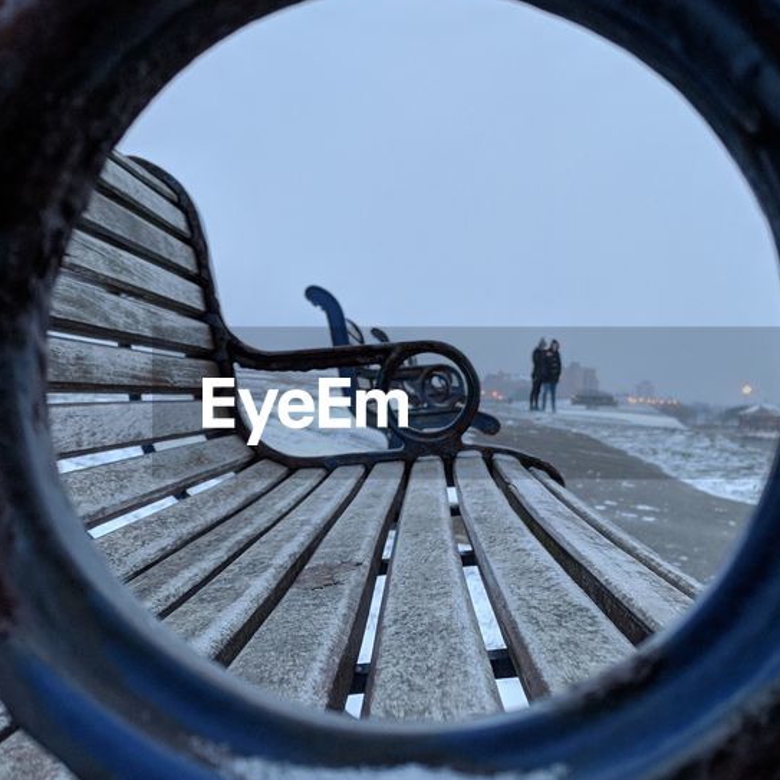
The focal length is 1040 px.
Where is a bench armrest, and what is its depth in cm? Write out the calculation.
Pixel: (387, 379)
Edge pixels: (229, 336), (479, 408)
Span in the image = sqrt((479 - 229)^2 + (408 - 336)^2) = 260 px
Physical span: about 46.0 cm
Distance = focal length * physical span / span in the image = 1040 * 46.0 / 260 = 184.0 cm
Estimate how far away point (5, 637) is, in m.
0.383
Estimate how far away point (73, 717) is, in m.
0.387
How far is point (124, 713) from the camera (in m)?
0.390
